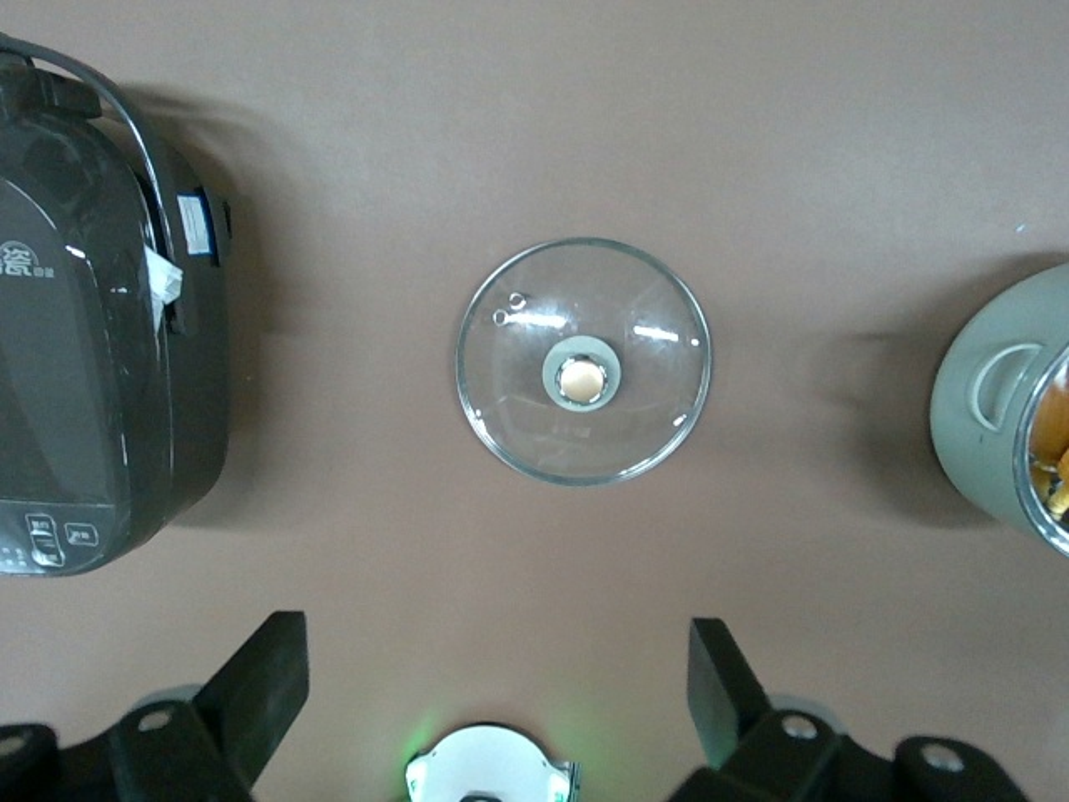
- Is the lid located at <585, 350> the wrong answer to 'which is more to the right in this image, the lid located at <585, 350> or the grey loop handle located at <154, 157>?'
(1) no
(2) yes
- 1
- If the robot grabbed the lid located at <585, 350> when it meant to grab the grey loop handle located at <154, 157>, did it err to the right or left?
(1) left
(2) right
- 2
